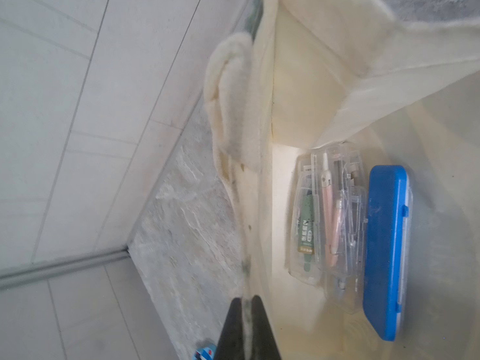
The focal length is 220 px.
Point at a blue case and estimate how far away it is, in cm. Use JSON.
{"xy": [390, 192], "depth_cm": 23.7}
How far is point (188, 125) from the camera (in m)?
0.479
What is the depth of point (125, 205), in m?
0.553
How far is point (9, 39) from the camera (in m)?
0.271
